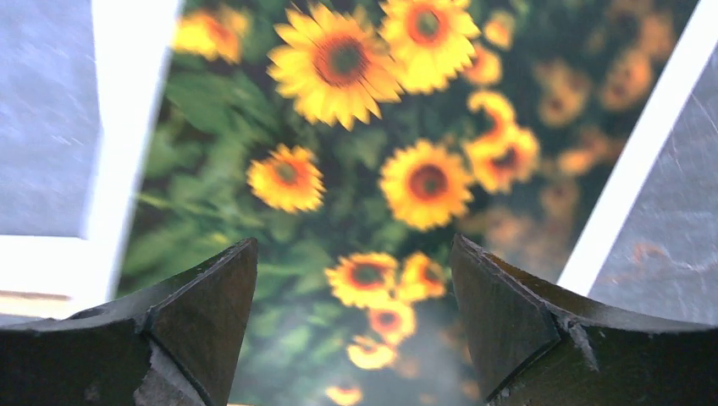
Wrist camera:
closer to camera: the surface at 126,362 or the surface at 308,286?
the surface at 126,362

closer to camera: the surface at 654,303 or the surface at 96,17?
the surface at 654,303

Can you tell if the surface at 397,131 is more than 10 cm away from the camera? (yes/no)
yes

